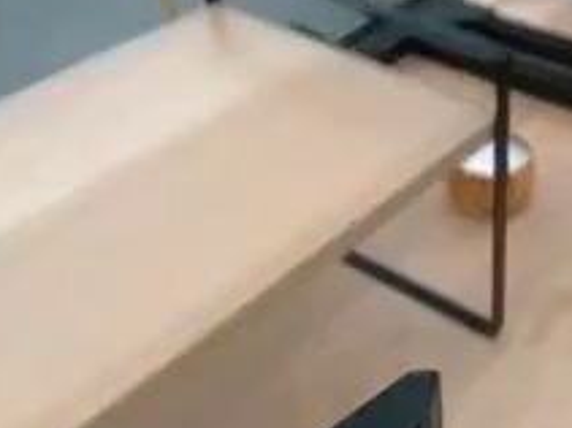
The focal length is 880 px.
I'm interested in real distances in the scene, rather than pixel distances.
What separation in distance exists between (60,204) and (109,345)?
0.291 feet

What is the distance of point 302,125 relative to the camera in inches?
16.38

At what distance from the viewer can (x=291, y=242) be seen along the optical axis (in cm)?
35.2

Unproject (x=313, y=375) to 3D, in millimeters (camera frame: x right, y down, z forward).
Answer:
(16, 89, 496)

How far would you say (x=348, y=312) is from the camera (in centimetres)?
53.1

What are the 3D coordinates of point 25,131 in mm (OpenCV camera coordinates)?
(-112, -37, 439)

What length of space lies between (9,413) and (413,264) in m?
0.30

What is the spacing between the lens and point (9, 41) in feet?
9.04

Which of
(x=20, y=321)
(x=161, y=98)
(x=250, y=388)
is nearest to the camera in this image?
(x=20, y=321)

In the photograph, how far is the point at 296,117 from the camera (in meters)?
0.42

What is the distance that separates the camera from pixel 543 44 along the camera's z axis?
0.73m

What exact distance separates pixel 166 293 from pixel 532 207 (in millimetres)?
323

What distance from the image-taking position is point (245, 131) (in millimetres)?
417

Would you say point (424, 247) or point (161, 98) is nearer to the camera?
point (161, 98)

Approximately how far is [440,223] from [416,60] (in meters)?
0.22

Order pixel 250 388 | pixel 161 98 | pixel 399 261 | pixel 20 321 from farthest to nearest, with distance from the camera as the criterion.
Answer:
1. pixel 399 261
2. pixel 250 388
3. pixel 161 98
4. pixel 20 321

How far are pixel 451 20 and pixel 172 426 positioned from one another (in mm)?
443

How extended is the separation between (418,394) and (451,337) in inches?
16.37

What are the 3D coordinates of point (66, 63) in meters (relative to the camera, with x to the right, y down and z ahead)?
(-0.569, -0.407, 2.625)

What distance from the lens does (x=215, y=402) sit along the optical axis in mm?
492

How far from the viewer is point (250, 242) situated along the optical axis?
35.5 centimetres

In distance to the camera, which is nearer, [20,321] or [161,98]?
[20,321]
